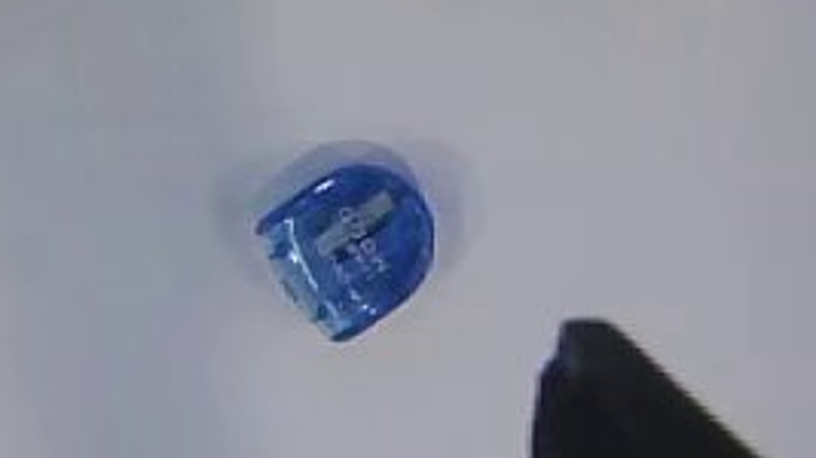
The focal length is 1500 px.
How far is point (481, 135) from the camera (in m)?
0.376
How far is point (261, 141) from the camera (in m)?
0.381
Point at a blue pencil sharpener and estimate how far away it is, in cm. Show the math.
Position in the image: (349, 248)
Edges: (289, 289), (423, 199)
Apparent size = sqrt((423 - 289)^2 + (289 - 199)^2) = 161 px
Real size: about 3.9 cm
Depth = focal length * real size / apparent size = 1500 * 3.9 / 161 = 36.3 cm
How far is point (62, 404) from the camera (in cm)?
38.2
